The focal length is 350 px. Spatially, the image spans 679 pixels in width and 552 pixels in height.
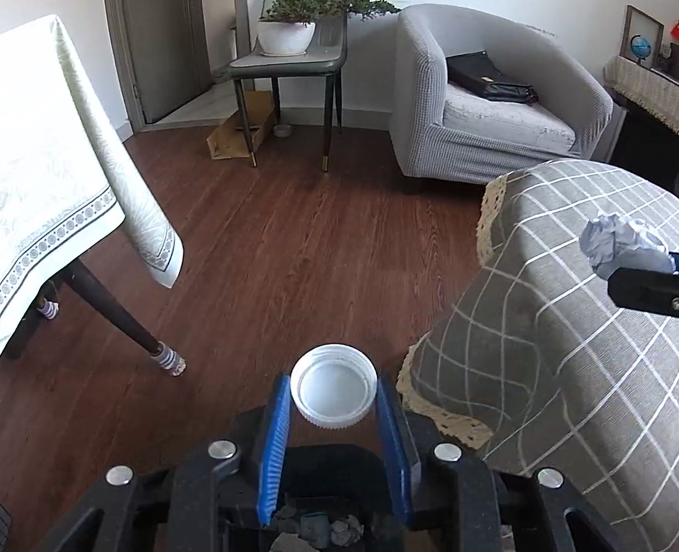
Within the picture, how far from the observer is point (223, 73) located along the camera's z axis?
244.7 centimetres

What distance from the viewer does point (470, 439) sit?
11.65 inches

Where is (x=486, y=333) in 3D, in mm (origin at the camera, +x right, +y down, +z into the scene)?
(106, 40, 234)

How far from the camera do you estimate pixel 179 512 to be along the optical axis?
5.1 cm

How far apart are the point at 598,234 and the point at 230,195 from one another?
1.231 metres

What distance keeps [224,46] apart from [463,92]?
2157 millimetres

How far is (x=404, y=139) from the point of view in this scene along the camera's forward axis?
105.4 centimetres

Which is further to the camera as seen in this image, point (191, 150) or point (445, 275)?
point (191, 150)

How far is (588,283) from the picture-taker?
19.6 cm

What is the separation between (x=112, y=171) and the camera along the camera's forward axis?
1.180 feet

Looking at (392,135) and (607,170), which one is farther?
(392,135)

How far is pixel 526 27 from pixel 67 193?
165.4 centimetres

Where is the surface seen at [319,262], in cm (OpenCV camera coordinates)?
(-5.5, -3.9, 96.4)

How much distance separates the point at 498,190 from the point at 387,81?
1362 millimetres

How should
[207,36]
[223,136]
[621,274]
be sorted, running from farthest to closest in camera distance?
[207,36], [223,136], [621,274]

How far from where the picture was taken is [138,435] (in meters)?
0.601

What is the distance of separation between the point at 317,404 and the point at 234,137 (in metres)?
1.559

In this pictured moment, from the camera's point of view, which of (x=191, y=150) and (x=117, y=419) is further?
(x=191, y=150)

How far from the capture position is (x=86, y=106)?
0.963ft

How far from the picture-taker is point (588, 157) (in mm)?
947

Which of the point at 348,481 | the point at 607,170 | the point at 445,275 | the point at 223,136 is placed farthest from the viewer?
the point at 223,136

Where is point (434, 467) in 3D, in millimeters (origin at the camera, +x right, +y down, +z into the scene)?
(22, 44, 70)

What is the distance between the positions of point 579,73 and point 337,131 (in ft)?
3.698
